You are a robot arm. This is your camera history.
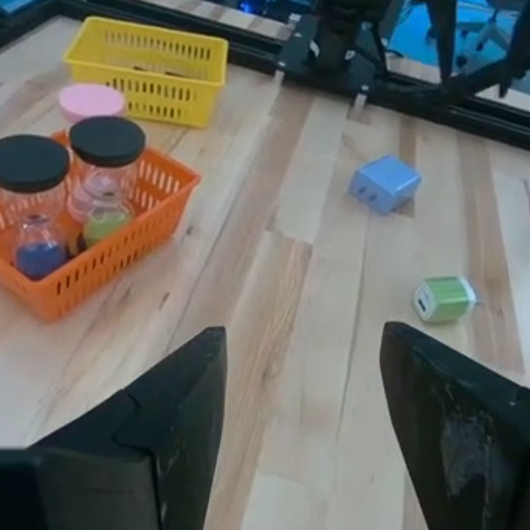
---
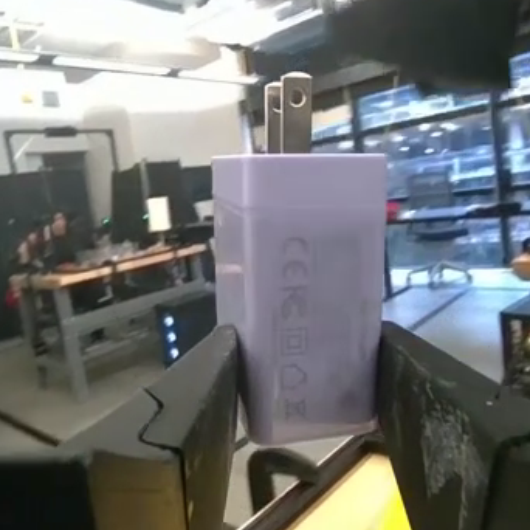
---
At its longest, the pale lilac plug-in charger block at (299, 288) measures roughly 2.1 in.
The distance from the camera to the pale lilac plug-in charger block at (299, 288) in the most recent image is 3.6 in.
